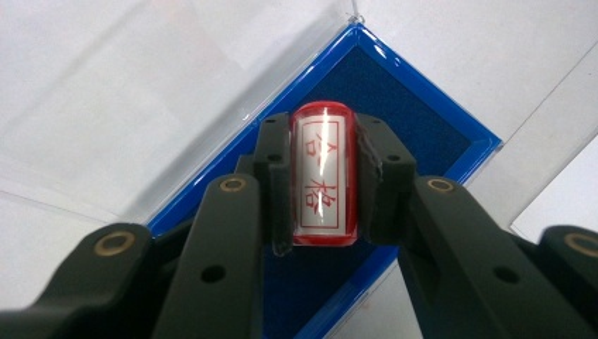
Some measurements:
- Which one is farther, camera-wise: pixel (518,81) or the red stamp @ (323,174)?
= pixel (518,81)
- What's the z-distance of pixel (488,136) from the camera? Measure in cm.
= 12.6
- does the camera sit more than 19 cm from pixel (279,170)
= Nope.
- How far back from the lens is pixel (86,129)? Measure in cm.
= 15.2
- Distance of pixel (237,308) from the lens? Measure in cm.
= 4.7
